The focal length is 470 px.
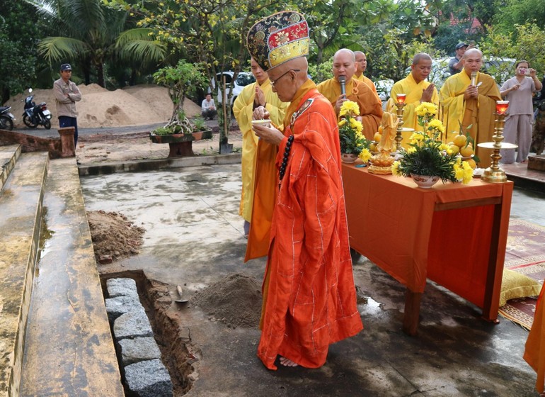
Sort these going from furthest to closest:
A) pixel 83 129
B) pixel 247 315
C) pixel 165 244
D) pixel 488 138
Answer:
1. pixel 83 129
2. pixel 488 138
3. pixel 165 244
4. pixel 247 315

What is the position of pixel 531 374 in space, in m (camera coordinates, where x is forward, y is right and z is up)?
(2.59, 1.42, -0.97)

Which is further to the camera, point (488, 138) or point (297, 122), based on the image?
point (488, 138)

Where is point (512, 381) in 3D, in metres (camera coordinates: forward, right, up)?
(2.53, 1.29, -0.98)

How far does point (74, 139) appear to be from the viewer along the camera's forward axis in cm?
839

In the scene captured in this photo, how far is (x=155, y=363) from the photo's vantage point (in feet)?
8.30

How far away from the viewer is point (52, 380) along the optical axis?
2.14 m

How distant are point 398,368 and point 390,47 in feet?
32.7

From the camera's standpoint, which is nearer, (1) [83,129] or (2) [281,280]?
(2) [281,280]

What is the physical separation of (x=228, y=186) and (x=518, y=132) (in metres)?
5.55

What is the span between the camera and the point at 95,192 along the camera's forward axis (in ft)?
22.8

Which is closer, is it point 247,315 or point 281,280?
point 281,280

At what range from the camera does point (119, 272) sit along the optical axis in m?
3.92

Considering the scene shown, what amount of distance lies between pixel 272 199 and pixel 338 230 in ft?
1.77

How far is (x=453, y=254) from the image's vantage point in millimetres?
3490

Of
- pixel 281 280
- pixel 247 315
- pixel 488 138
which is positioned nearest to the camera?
pixel 281 280

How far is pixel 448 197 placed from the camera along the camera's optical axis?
2850 millimetres

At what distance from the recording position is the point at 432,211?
2814 mm

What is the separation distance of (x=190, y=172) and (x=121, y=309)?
5570 mm

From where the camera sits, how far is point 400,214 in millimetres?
2984

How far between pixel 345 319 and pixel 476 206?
1.23 m

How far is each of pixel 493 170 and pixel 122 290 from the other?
267 cm

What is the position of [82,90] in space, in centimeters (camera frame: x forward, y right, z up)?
(1775, -715, 406)
